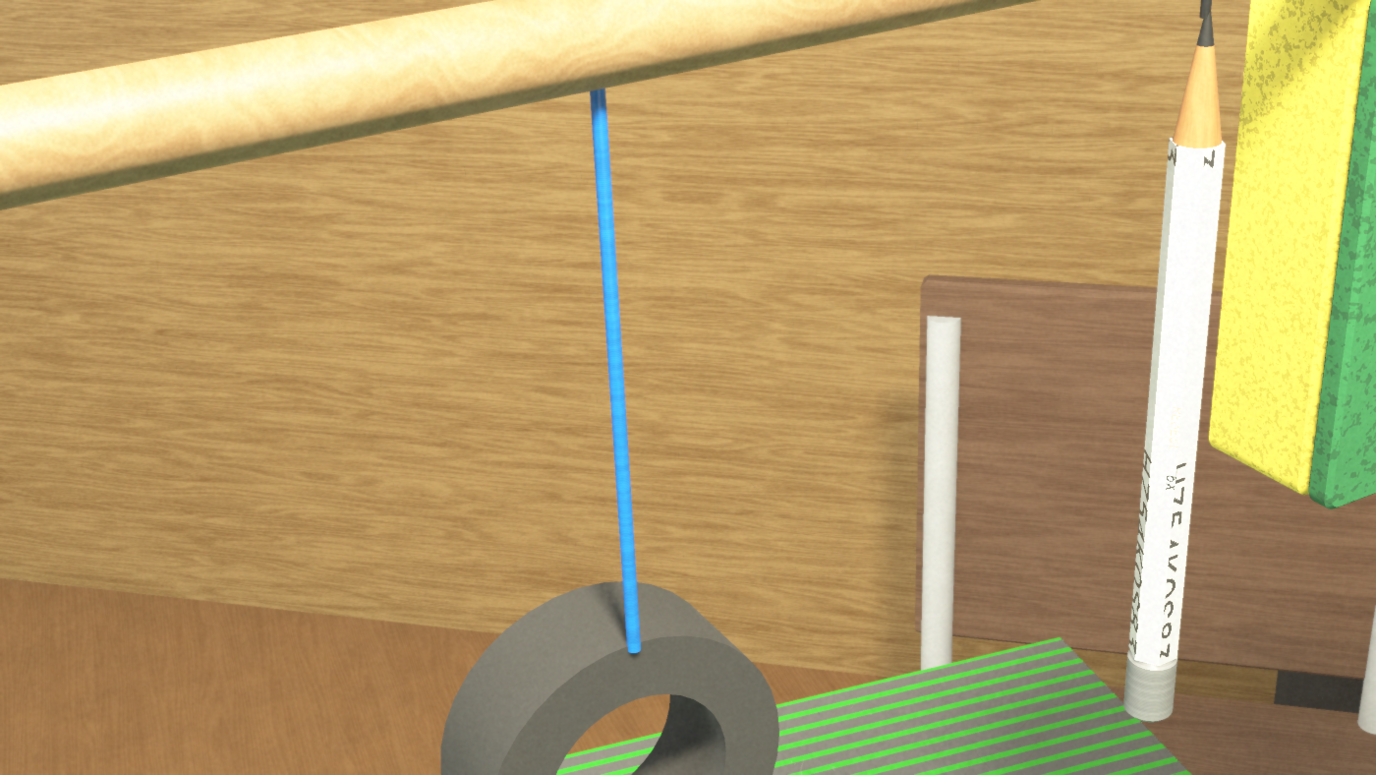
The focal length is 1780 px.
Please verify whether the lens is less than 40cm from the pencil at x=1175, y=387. yes
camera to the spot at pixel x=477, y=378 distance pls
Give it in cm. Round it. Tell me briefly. Looks like 238cm.
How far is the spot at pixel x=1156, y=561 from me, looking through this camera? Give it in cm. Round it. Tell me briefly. I'd say 33cm.
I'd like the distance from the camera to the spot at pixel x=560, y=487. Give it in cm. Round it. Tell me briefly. Maybe 242cm.
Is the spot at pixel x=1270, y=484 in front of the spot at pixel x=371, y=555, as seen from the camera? yes
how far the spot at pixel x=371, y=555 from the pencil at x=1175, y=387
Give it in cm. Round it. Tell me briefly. roughly 232cm
